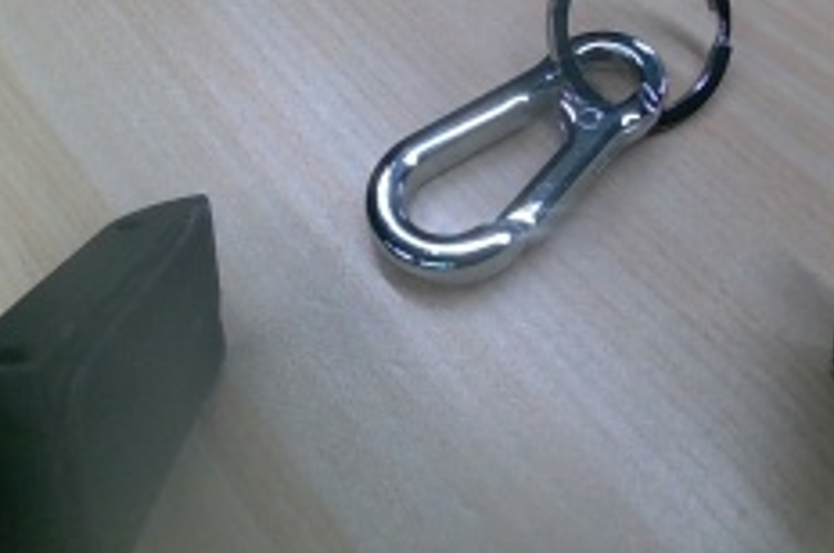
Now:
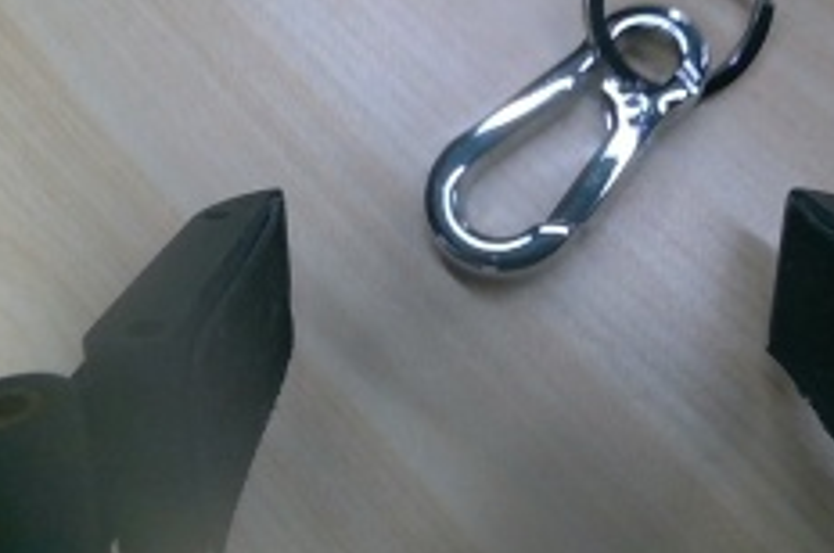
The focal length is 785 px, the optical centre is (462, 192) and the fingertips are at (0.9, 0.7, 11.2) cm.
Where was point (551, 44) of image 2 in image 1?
[511, 70]
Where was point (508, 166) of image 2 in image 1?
[456, 175]
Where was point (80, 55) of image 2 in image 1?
[28, 36]
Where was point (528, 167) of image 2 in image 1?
[476, 177]
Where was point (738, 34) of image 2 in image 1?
[698, 69]
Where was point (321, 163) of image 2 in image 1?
[261, 155]
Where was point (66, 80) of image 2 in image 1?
[7, 57]
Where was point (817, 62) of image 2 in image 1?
[771, 109]
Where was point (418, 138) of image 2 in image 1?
[366, 142]
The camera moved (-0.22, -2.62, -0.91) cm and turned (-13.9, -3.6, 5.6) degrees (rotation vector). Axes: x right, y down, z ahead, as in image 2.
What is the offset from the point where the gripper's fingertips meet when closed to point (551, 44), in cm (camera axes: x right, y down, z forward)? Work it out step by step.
In image 1: (511, 70)
Lens distortion: small
Corrected for the turn = (511, 70) rotated by (13.9, 3.6, -5.6) degrees = (543, -145)
Shift in y = -145 - 44 = -189 px
Pixels from centre = -145 - 192 = -337 px
Depth = (focal length · move down - pixels from centre · move ahead) / shift = (785 · (-2.62) - (-337) · (-0.91)) / (-189) = (-2056.7 - 306.67) / (-189) = -2363.37 / (-189) = 12.5 cm
Right of the camera = (x - centre x) · depth / focal length = (551 - 462) · 12.5 / 785 = 1.4 cm
Down from the camera = (y - centre y) · depth / focal length = (44 - 192) · 12.5 / 785 = -2.4 cm
From the fingertips = (right, down, depth) - fingertips = (1.4, -2.4, 12.5) - (0.9, 0.7, 11.2) = (0.5, -3.1, 1.3) cm
Would closing now pinch that exact spot? no
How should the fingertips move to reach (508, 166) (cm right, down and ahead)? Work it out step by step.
In image 1: (456, 175)
Lens distortion: small
Corrected for the turn = (456, 175) rotated by (13.9, 3.6, -5.6) degrees = (495, -22)
Shift in y = -22 - 166 = -188 px
Pixels from centre = -22 - 192 = -214 px
Depth = (focal length · move down - pixels from centre · move ahead) / shift = (785 · (-2.62) - (-214) · (-0.91)) / (-188) = (-2056.7 - 194.74) / (-188) = -2251.44 / (-188) = 12.0 cm
Right of the camera = (x - centre x) · depth / focal length = (508 - 462) · 12.0 / 785 = 0.7 cm
Down from the camera = (y - centre y) · depth / focal length = (166 - 192) · 12.0 / 785 = -0.4 cm
From the fingertips = (right, down, depth) - fingertips = (0.7, -0.4, 12.0) - (0.9, 0.7, 11.2) = (-0.2, -1.1, 0.8) cm
Would closing now pinch that exact spot? maybe
